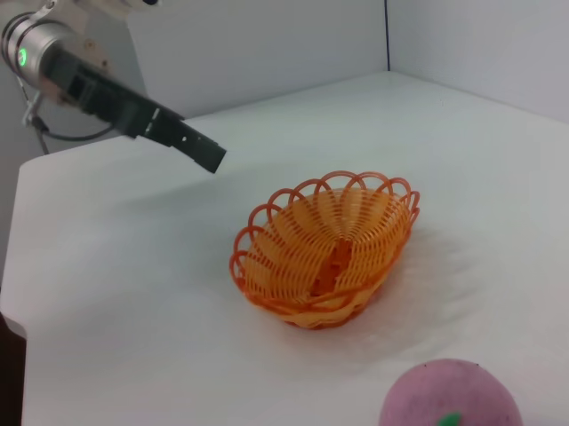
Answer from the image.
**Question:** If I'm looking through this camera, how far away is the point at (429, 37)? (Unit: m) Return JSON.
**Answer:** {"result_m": 0.763}

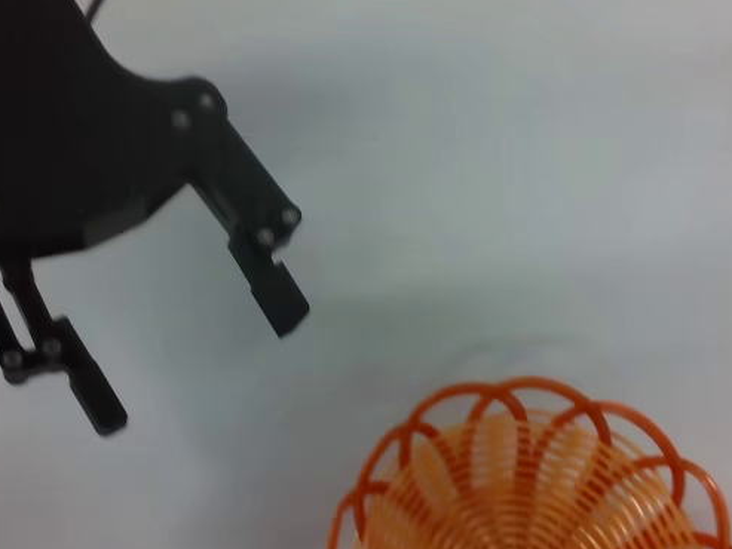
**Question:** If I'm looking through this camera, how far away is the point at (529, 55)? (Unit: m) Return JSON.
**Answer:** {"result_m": 0.428}

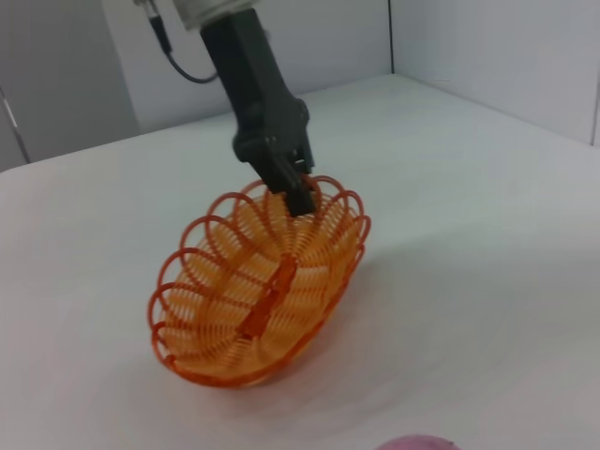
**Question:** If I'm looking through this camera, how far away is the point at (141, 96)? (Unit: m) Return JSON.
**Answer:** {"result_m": 0.785}

